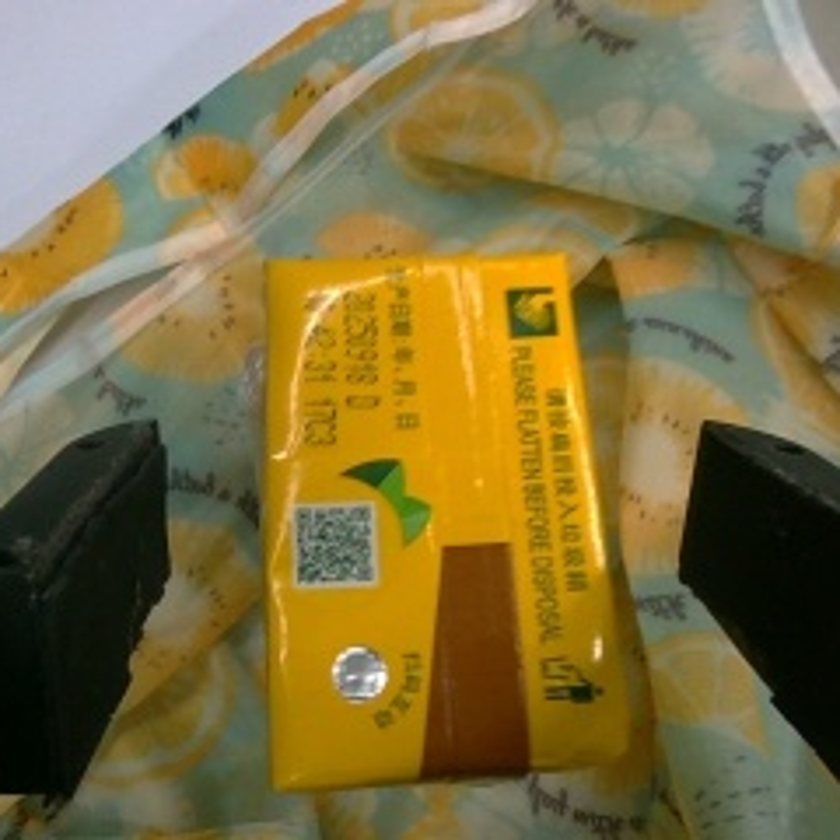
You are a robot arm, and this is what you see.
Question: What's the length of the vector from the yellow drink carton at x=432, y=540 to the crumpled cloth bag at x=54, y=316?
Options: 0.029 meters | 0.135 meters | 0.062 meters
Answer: 0.135 meters

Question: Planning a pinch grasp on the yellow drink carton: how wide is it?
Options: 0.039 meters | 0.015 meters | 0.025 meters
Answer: 0.039 meters

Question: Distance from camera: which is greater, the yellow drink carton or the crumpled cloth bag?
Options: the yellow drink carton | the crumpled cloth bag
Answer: the crumpled cloth bag

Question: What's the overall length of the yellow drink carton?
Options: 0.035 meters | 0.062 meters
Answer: 0.062 meters

